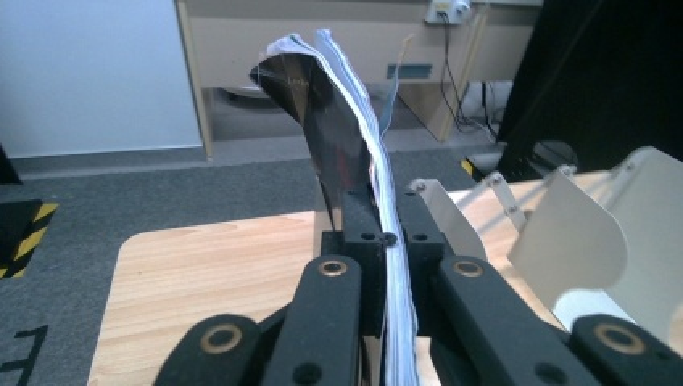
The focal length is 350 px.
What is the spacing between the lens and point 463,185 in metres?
1.671

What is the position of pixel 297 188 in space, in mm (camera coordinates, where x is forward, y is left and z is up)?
(1512, 194, 19)

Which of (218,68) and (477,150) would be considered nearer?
(218,68)

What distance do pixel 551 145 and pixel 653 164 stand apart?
4.759 feet

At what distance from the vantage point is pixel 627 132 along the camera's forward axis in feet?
4.491

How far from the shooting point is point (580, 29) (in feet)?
4.121

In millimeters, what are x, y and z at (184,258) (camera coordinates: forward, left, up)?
(400, 181, -75)

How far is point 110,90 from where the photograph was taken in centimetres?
128.5

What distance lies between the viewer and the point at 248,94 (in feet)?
6.490

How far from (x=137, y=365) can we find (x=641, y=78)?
1729mm

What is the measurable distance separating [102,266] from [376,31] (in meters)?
1.325

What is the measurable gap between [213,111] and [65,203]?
85.8cm

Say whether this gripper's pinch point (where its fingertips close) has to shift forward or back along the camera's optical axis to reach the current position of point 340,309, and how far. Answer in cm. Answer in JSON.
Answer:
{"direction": "back", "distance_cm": 5.5}

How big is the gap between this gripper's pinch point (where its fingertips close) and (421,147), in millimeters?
1847

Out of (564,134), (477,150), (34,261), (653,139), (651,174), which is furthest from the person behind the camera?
(477,150)

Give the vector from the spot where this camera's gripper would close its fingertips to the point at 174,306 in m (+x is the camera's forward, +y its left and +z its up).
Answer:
(0.240, 0.180, -0.108)

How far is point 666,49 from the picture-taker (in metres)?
1.209

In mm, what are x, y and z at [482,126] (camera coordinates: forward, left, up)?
(2094, -842, 403)

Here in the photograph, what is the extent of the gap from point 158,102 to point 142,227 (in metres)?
0.490

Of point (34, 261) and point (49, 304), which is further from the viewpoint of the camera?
point (34, 261)

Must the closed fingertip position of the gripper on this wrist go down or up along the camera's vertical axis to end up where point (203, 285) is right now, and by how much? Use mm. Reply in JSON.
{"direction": "down", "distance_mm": 92}

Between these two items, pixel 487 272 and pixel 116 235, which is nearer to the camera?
pixel 487 272

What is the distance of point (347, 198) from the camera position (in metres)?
0.097

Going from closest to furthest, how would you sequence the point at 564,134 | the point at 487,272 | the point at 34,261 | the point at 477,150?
the point at 487,272
the point at 34,261
the point at 564,134
the point at 477,150

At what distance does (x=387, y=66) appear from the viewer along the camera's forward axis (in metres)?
1.553

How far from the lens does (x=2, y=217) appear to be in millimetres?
1228

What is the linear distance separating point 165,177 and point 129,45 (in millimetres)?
529
